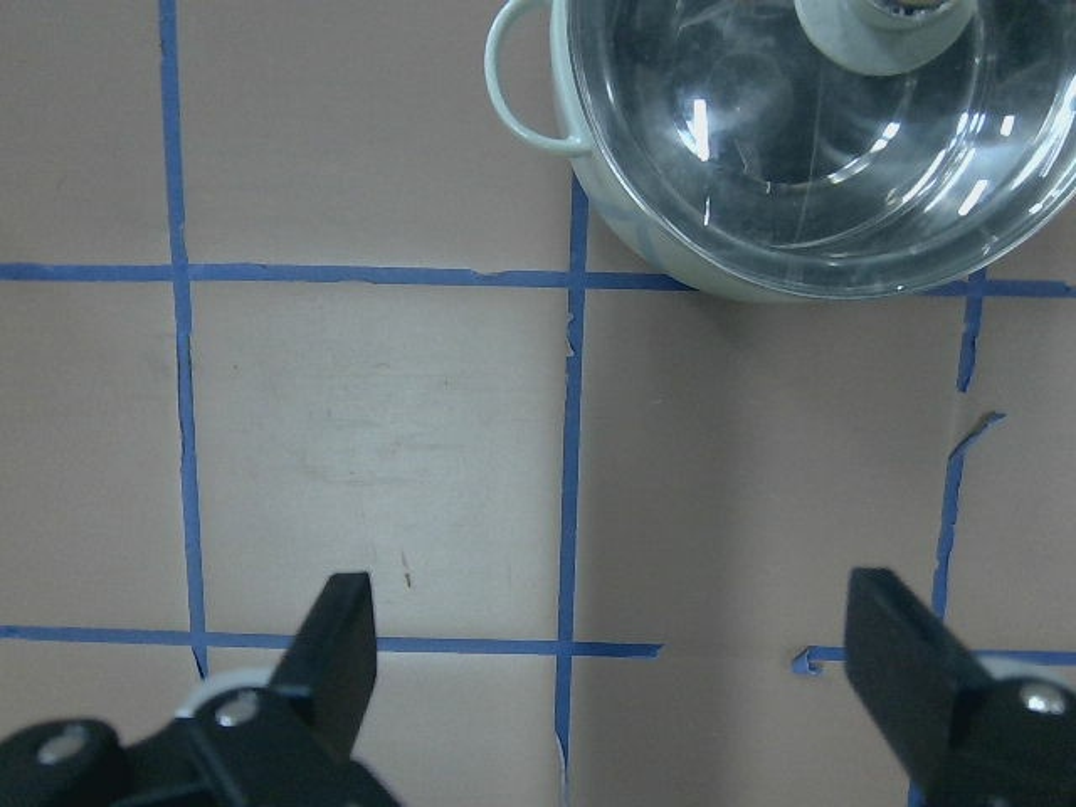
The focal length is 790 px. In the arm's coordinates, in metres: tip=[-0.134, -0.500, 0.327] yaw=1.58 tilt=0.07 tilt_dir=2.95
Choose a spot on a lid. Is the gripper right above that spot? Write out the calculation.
Lid: at (819, 177)
Spot straight below the gripper: (576, 392)
Gap right in the picture ≈ 0.125 m
Gap up in the picture ≈ 0.116 m
Picture right, in the arm's axes = (cos(yaw), sin(yaw)) = (cos(1.58), sin(1.58)) = (-0.009, 1.000)
Picture up, in the arm's axes = (-sin(yaw), cos(yaw)) = (-1.000, -0.009)
Move = gap right * picture right + gap up * picture up = 0.125 * (-0.009, 1.000) + 0.116 * (-1.000, -0.009) = (-0.117, 0.124) m
Goal = tip + move = (-0.134, -0.500) + (-0.117, 0.124) = (-0.251, -0.376) m
Distance to move = sqrt((-0.117)^2 + 0.124^2) = 0.170 m
Lined up (within 0.02 m)? 0.170 >= 0.02, so no
